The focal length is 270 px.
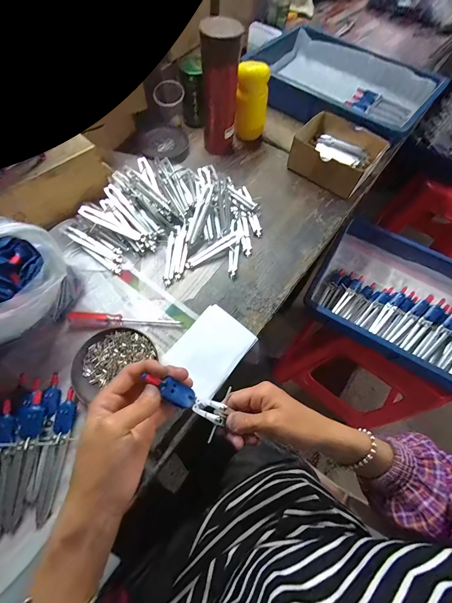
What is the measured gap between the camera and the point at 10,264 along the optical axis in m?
0.321

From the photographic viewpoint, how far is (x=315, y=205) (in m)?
0.550

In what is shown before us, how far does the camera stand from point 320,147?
590 mm

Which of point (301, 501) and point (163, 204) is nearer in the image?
point (301, 501)

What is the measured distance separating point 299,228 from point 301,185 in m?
0.118

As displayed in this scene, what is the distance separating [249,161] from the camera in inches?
23.75

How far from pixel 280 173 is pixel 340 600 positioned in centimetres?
64.3

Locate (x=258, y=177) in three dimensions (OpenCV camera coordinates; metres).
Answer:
(0.071, -0.272, 0.587)

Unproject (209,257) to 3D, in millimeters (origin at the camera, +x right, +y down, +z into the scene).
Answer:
(-30, -81, 483)

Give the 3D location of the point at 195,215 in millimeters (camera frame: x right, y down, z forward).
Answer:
(-57, -159, 489)

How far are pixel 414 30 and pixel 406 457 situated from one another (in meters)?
1.265

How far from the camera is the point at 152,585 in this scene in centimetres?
33.5

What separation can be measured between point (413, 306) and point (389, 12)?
40.33 inches

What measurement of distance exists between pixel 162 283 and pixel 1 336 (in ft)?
0.748

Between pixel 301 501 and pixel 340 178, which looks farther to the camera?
pixel 340 178

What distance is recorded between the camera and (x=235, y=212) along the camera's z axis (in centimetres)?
51.3

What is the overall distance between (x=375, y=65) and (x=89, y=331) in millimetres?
911

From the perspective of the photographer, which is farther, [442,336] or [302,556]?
[442,336]

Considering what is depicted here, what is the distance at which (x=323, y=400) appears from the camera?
83.3cm

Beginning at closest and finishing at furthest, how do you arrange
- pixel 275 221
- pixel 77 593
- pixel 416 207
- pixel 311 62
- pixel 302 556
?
pixel 77 593 → pixel 302 556 → pixel 275 221 → pixel 311 62 → pixel 416 207

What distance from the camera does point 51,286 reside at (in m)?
0.345

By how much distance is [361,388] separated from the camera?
975mm

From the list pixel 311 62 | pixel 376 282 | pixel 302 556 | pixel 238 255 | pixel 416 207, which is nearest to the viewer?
pixel 302 556
